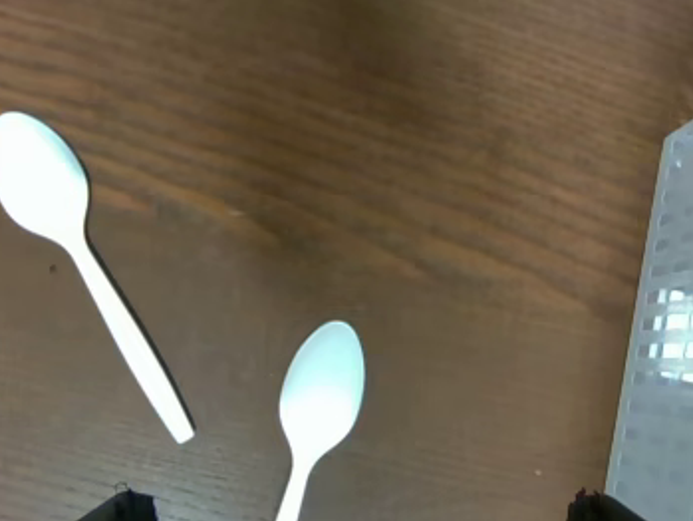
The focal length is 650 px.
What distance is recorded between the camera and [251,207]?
1.017ft

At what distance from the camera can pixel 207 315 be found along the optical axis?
0.30 metres

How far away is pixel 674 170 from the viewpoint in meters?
0.33

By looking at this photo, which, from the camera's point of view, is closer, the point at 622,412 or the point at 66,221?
the point at 66,221

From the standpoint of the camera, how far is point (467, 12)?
34.1 cm

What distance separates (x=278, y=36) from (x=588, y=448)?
10.12 inches

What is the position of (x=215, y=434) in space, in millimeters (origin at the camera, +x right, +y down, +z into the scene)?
(-60, 80, 293)

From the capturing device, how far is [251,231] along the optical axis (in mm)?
309

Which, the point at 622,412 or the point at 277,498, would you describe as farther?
the point at 622,412

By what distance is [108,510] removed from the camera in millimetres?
83

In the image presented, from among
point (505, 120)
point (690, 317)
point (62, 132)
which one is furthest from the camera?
point (505, 120)

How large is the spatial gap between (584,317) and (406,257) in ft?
0.32

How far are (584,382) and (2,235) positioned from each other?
0.29 meters

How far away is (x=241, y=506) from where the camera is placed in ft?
0.95

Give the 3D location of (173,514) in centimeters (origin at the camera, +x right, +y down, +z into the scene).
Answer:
(-7.8, 11.5, 28.6)

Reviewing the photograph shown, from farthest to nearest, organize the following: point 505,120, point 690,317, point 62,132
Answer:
point 505,120 → point 62,132 → point 690,317

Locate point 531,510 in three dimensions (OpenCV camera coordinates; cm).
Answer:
(9.1, 12.3, 31.0)

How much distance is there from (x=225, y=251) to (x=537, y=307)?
6.18 inches

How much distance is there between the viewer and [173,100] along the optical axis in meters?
0.31

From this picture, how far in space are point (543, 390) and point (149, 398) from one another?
0.19 meters

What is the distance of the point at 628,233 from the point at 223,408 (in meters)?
0.23

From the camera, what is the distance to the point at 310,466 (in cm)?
29.7

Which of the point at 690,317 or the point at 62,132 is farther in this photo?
the point at 62,132
